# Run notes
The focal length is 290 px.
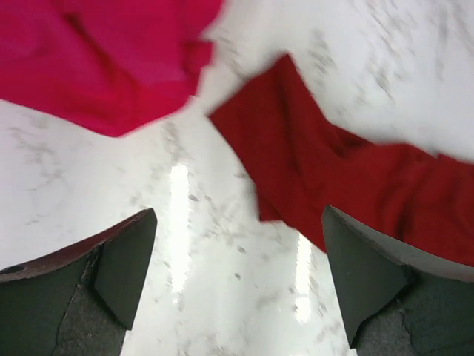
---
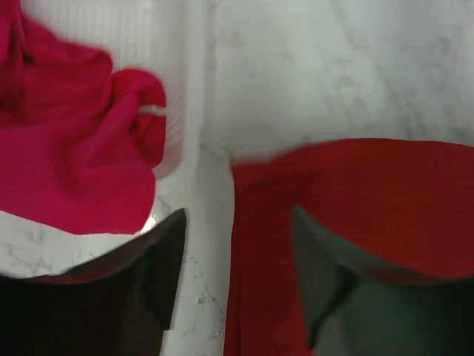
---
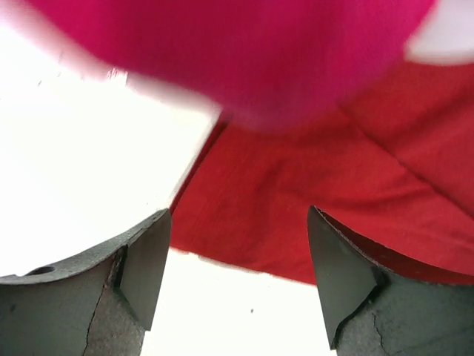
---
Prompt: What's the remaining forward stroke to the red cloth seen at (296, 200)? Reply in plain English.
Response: Ignoring sideways offset, the red cloth seen at (296, 200) is ahead of the fingertips along the gripper's axis by 4.7 cm.

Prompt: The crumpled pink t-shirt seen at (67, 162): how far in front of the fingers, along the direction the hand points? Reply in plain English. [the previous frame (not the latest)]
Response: Moving straight along its axis, the tool tip reaches the level of the crumpled pink t-shirt seen at (67, 162) after 7.1 cm.

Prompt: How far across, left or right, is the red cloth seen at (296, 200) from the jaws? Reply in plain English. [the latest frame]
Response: Laterally, the red cloth seen at (296, 200) lies away from the gripper tips by 4.4 cm to the right.

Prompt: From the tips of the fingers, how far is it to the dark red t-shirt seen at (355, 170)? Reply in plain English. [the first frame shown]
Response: The Euclidean distance from the gripper fingertips to the dark red t-shirt seen at (355, 170) is 22.3 cm.

